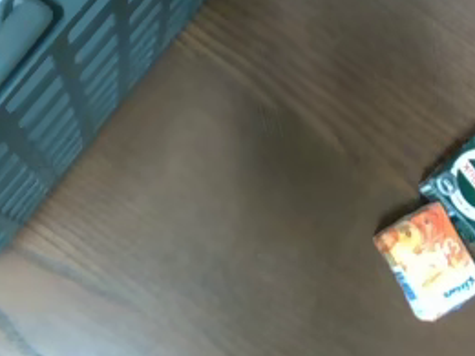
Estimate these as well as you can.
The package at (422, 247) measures 54 mm across.
